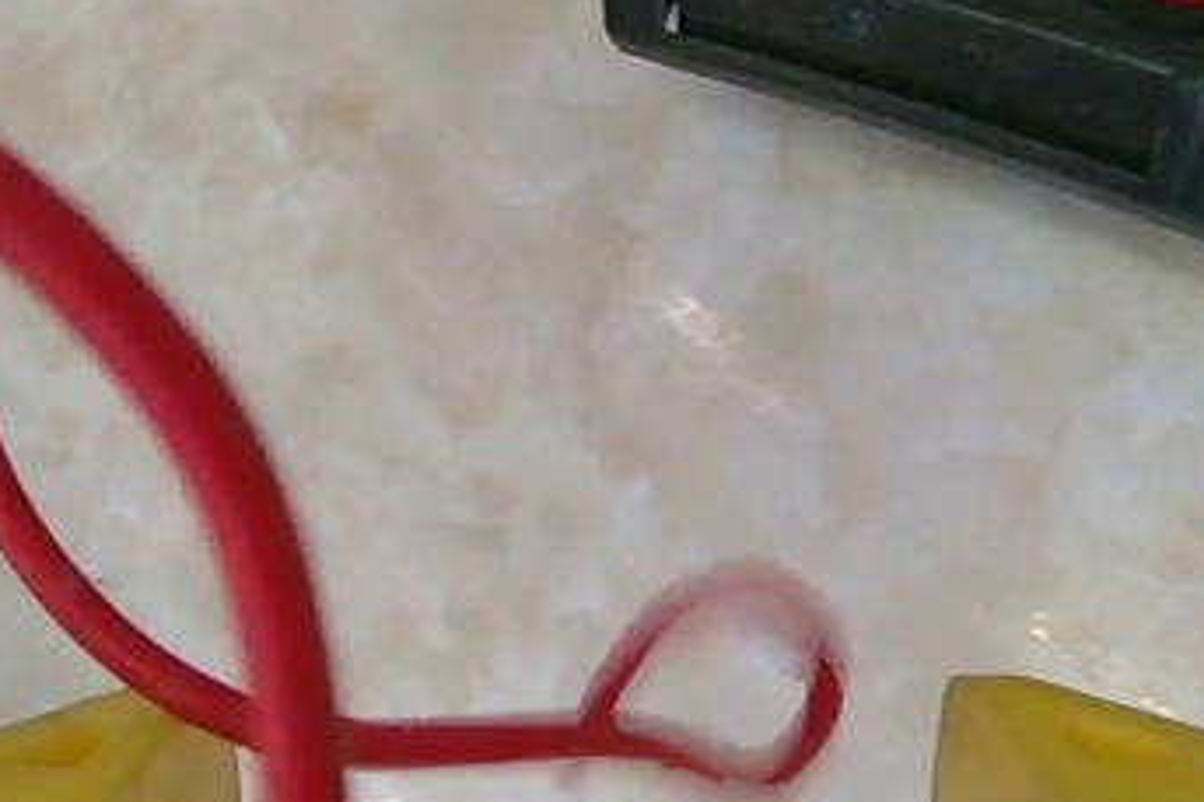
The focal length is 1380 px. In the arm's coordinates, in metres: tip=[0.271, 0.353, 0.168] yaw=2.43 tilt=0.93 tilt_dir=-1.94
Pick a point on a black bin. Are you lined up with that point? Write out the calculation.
Black bin: pixel (999, 36)
Spot straight below the gripper: (978, 782)
Error right in the image ≈ 0.024 m
Error up in the image ≈ 0.109 m
Image right, in the arm's axes = (cos(yaw), sin(yaw)) = (cos(2.43), sin(2.43)) = (-0.757, 0.653)
Image up, in the arm's axes = (-sin(yaw), cos(yaw)) = (-0.653, -0.757)
Move = error right × image right + error up × image up = 0.024 × (-0.757, 0.653) + 0.109 × (-0.653, -0.757) = (-0.089, -0.067) m
New position = tip + move = (0.271, 0.353) + (-0.089, -0.067) = (0.182, 0.286) m
Length of the move = √((-0.089)² + (-0.067)²) = 0.111 m
Lined up (within 0.02 m)? 0.111 ≥ 0.02, so no
